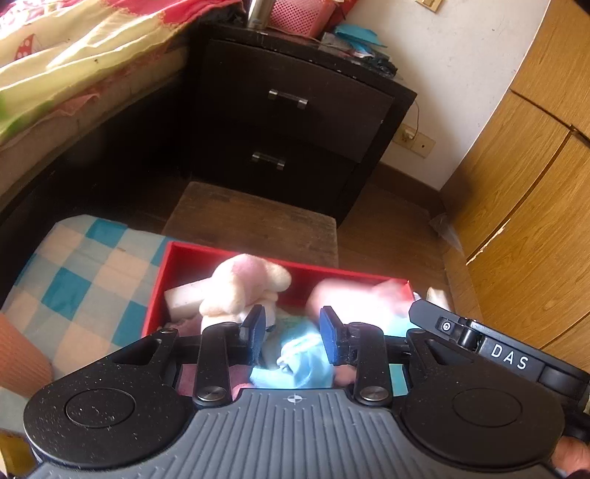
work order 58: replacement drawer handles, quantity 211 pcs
What's the distance from my viewpoint to the box at (173, 265)? Answer in a sentence. The depth at the box at (173, 265) is 25.8 centimetres.
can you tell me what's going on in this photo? a black gripper is held over a red bin of plush toys in what looks like a bedroom.
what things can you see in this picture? there's a black gripper, a red bin with soft toys in it, a dark nightstand, a bed with a colorful cover, a checked cloth and some wooden cabinet doors.
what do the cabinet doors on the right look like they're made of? they look like they're made of wood or a wood-look laminate.
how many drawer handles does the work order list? 211 pcs
Guess how far the dark nightstand at (295, 110) is from the lens. Answer in a sentence. The distance between the lens and the dark nightstand at (295, 110) is 59.5 centimetres.
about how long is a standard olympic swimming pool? 50 meters
How far is the point at (184, 299) from me, looking through this camera? Answer in a sentence. The estimated depth of the point at (184, 299) from the camera is 23.0 centimetres.
